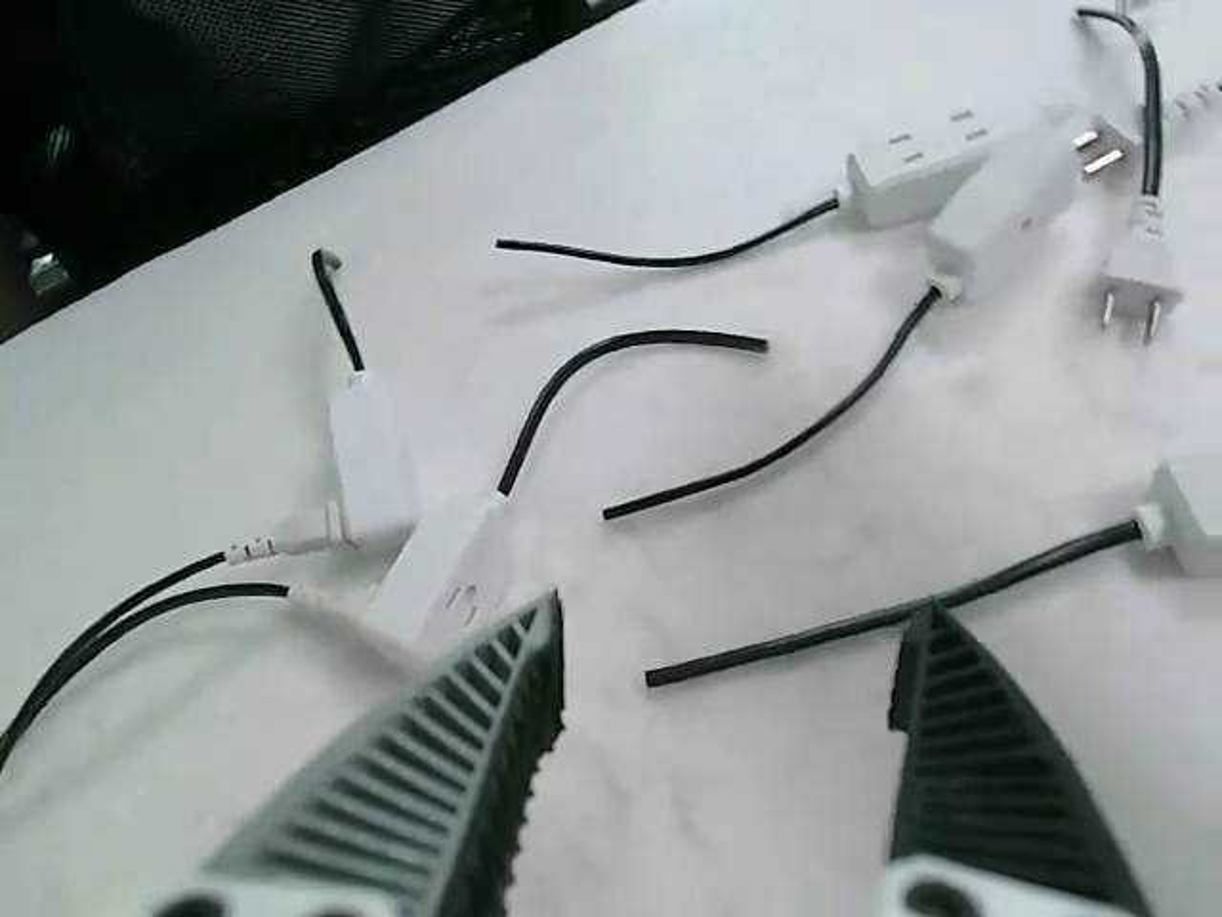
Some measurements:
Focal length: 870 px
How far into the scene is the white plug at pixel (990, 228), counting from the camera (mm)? 245 mm.
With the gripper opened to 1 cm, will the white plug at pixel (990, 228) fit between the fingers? No.
